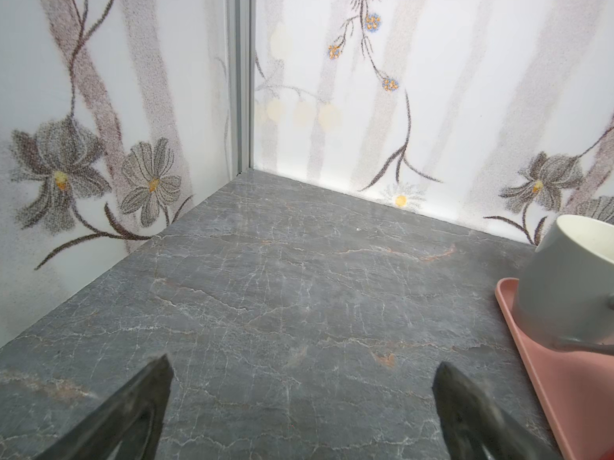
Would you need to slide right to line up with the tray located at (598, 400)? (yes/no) Yes
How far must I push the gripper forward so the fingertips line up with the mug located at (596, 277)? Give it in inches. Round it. About 4 inches
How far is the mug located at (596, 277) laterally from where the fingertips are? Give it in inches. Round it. Right by 9 inches
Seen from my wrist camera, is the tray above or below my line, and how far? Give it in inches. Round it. Down by 5 inches
